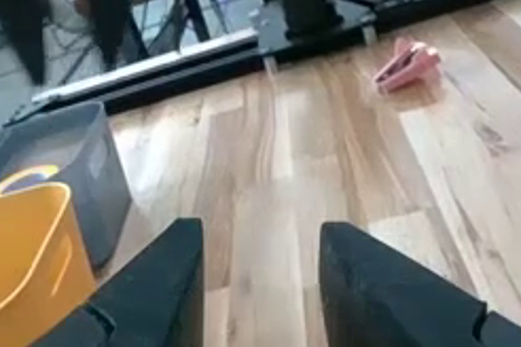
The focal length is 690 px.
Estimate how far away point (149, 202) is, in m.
0.566
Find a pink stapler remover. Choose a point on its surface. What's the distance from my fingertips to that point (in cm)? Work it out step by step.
Where the fingertips would meet: pixel (269, 265), depth ~ 11.0 cm
Pink stapler remover: pixel (416, 62), depth ~ 59.2 cm
Forward = object depth - fingertip depth = 59.2 - 11.0 = 48.2 cm
Right of the fingertips ~ 17.2 cm
Down from the fingertips ~ -9.1 cm
Distance = sqrt(forward**2 + right**2 + down**2) = sqrt(48.2**2 + 17.2**2 + (-9.1)**2) = 52.0 cm
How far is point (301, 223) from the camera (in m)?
0.458
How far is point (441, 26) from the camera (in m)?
0.694
